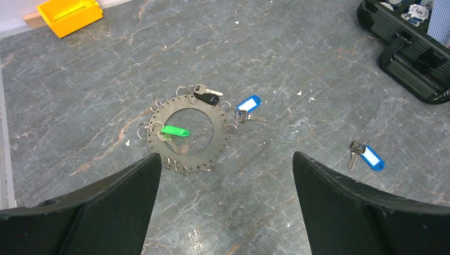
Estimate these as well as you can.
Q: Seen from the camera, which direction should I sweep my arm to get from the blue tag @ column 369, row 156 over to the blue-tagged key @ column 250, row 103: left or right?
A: left
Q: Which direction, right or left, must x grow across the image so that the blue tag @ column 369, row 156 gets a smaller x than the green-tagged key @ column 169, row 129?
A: left
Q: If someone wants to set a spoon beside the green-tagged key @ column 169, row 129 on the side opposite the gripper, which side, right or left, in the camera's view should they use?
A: left
